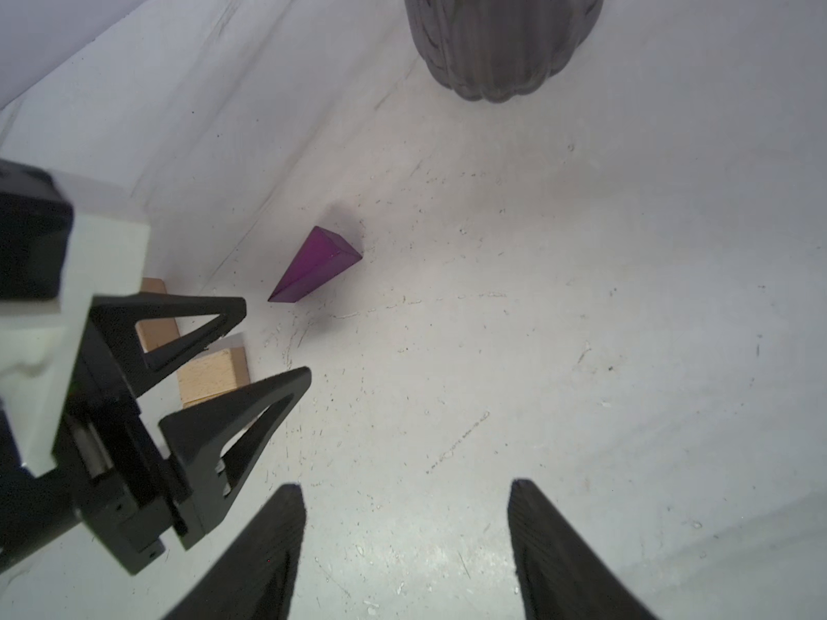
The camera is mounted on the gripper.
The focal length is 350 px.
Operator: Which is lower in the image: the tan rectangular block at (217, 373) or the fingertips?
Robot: the fingertips
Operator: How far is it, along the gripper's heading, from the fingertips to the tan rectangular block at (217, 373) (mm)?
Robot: 155 millimetres
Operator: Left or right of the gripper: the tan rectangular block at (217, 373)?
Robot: left
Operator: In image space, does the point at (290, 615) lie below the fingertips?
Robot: yes
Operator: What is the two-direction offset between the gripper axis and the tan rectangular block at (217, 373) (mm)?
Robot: left: 145 millimetres, down: 77 millimetres
